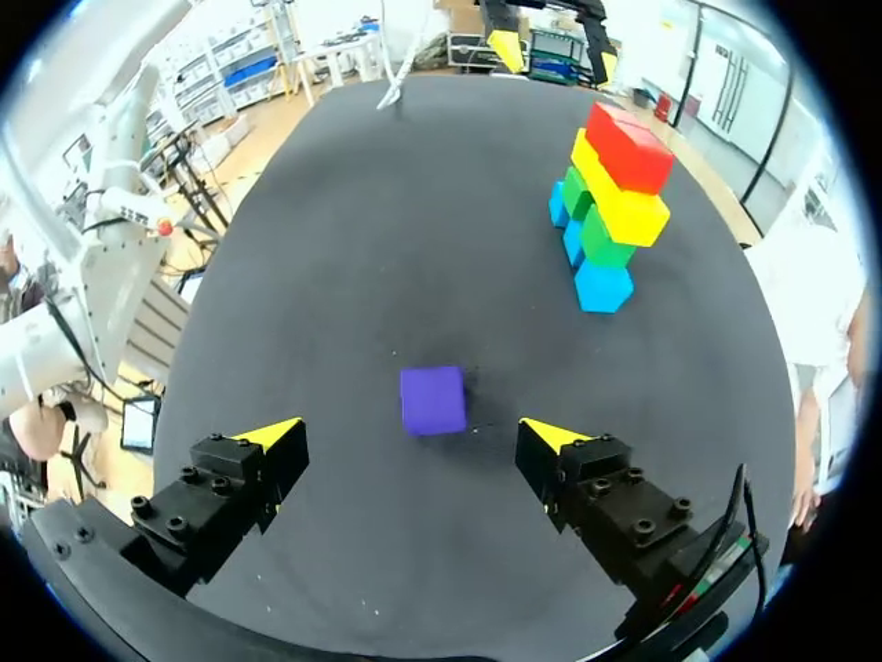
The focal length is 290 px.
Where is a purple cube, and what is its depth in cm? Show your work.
Pixel: (433, 392)
Edges: (431, 368), (434, 433)
Apparent size = sqrt((434 - 431)^2 + (433 - 368)^2) = 65 px
True size: about 3.1 cm
Distance from the camera = focal length * true size / apparent size = 290 * 3.1 / 65 = 13.8 cm
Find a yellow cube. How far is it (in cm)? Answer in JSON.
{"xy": [636, 217], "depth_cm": 11.7}
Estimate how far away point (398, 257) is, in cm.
21.3
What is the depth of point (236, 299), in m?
0.209
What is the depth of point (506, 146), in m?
0.286
